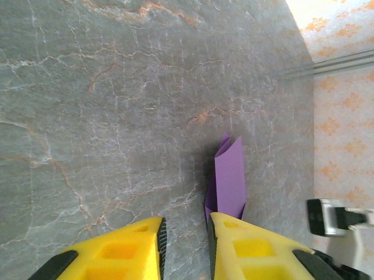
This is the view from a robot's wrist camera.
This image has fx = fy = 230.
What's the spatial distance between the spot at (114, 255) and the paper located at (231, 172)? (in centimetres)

20.1 cm

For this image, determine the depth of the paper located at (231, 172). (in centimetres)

26.0 cm

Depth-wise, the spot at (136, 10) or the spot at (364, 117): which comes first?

the spot at (136, 10)

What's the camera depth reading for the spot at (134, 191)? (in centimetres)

17.5 cm

